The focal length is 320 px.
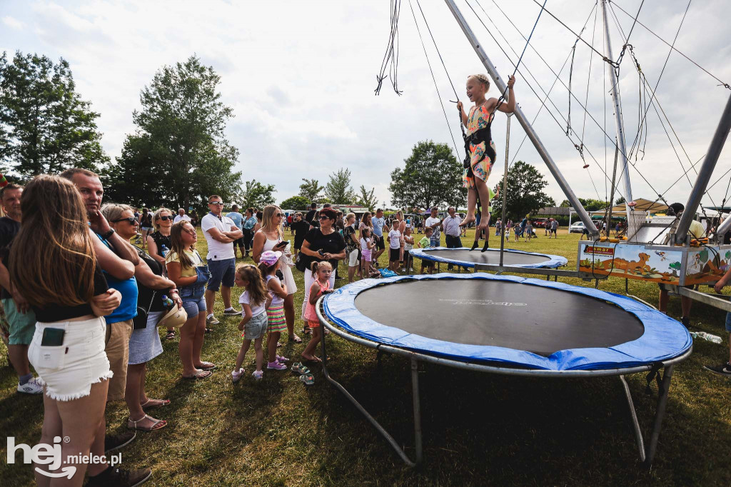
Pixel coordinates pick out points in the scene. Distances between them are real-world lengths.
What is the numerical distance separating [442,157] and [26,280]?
3828cm

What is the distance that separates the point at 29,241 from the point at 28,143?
901 inches

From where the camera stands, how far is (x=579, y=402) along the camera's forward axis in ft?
7.46

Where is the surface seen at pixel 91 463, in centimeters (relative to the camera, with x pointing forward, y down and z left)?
(141, 97, 121)

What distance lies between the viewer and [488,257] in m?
5.19

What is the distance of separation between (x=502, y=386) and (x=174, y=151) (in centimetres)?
2449

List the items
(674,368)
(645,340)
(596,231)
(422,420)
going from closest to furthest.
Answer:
(645,340), (422,420), (674,368), (596,231)

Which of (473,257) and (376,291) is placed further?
(473,257)

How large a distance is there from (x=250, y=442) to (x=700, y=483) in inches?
90.1

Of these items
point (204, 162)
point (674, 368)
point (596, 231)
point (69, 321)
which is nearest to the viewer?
point (69, 321)

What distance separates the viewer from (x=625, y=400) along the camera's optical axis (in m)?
2.27

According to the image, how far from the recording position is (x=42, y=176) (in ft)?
3.64

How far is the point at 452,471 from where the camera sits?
1606mm

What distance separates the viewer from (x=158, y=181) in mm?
22906

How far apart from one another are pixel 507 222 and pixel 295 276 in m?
22.0

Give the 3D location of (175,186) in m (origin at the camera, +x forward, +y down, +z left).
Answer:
(22.78, -4.03, 13.51)

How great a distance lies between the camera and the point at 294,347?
3094 millimetres

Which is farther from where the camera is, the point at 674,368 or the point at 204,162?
the point at 204,162

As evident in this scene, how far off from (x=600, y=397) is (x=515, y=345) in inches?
46.1

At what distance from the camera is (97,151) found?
60.8ft

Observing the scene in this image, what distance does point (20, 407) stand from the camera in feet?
6.77

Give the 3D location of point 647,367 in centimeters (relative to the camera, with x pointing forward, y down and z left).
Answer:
(142, 55, -125)

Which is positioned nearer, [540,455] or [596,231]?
[540,455]
